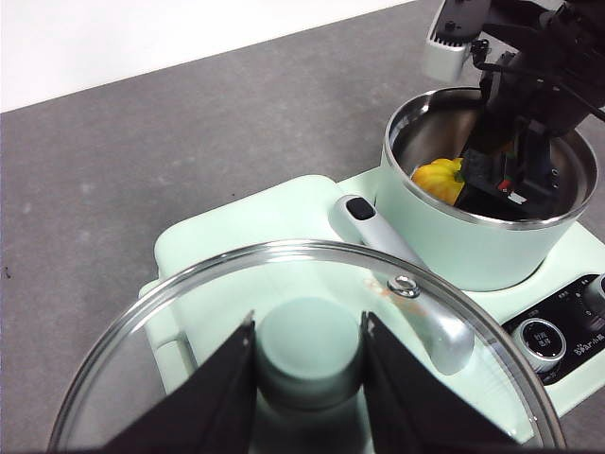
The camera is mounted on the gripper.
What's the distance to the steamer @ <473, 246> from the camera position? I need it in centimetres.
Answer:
30.5
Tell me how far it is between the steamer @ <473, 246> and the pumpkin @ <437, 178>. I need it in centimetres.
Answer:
7.1
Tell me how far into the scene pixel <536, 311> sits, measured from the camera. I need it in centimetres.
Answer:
33.4
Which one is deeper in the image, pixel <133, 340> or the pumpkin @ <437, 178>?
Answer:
pumpkin @ <437, 178>
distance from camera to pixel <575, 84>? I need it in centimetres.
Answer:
27.7
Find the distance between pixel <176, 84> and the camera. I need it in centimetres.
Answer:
62.2
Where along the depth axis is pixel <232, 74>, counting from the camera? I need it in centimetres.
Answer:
64.0
